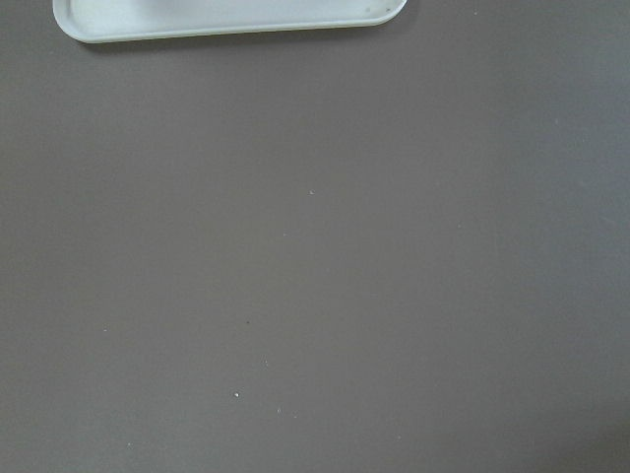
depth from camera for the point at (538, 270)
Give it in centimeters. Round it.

Somewhere near 37cm.

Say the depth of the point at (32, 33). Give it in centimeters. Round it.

It's 40cm away.

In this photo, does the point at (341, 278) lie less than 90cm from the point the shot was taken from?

Yep

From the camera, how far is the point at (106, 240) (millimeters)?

Maybe 395mm.

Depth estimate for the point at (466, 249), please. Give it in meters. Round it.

It's 0.38m away.

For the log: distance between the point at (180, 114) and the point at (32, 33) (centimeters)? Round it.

I get 15cm.

